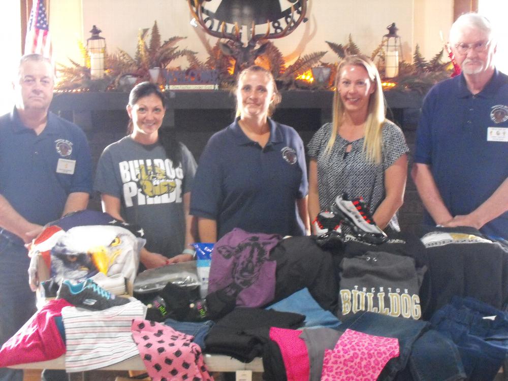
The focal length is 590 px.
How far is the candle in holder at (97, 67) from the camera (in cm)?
427.7
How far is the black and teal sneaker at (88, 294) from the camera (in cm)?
212.3
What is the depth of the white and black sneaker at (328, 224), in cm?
244.9
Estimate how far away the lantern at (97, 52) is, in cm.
430.1
